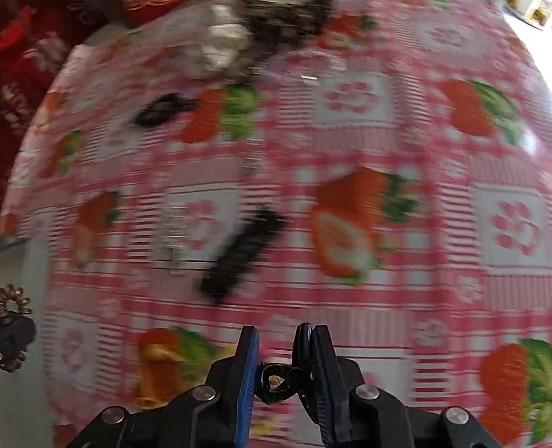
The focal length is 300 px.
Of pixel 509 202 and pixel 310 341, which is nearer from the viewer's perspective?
pixel 310 341

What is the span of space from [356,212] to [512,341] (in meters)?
0.148

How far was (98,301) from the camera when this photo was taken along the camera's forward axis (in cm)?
23.6

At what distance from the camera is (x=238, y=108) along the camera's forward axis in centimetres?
27.8

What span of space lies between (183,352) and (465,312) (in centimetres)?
20.1

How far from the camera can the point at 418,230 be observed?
193 mm

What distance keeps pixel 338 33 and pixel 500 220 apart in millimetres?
264

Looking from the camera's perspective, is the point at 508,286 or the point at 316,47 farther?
the point at 316,47

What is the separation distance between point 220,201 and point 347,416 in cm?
20.1

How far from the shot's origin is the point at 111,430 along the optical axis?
5.0 cm

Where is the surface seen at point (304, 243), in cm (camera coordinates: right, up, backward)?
(2.0, -1.4, -21.0)

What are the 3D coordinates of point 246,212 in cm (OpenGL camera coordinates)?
(-2.2, 0.9, -23.1)

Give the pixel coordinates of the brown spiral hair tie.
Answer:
(13, 303)

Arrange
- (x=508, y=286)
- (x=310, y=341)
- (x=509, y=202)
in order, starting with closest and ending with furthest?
(x=310, y=341)
(x=508, y=286)
(x=509, y=202)

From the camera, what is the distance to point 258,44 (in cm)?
29.7

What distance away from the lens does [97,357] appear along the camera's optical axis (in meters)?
0.216

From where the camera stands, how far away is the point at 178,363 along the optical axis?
0.647 feet

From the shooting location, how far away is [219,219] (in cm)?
23.4
